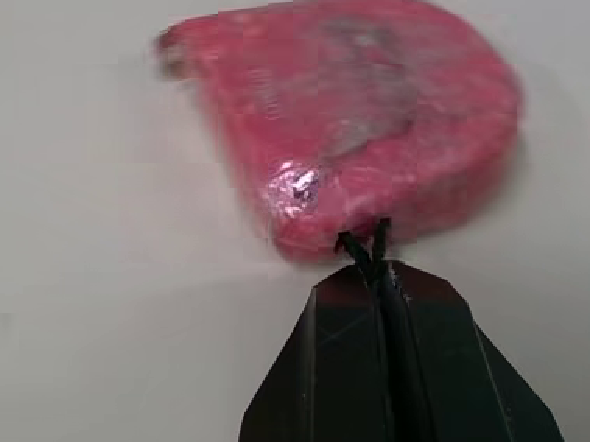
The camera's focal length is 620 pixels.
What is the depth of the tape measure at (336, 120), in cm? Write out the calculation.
Actual size: about 5.6 cm
Opposite edges: (220, 148), (516, 77)
Size in pixels = sqrt((516 - 220)^2 + (148 - 77)^2) = 304 px
Distance from the camera = focal length * actual size / size in pixels = 620 * 5.6 / 304 = 11.4 cm
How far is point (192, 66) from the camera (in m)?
0.12
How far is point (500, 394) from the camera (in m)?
0.07
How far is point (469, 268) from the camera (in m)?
0.10
